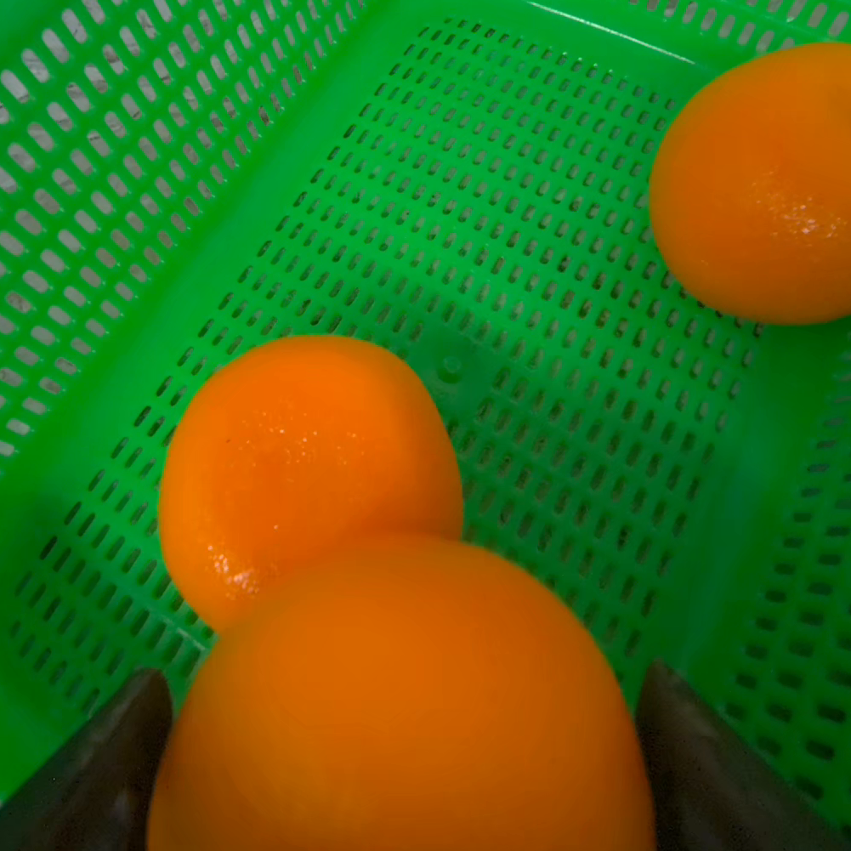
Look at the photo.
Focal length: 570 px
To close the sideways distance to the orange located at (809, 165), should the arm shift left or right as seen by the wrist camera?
Right
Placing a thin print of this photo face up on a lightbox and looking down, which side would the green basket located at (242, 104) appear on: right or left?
Left
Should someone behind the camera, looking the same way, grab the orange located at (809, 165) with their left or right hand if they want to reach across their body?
Left
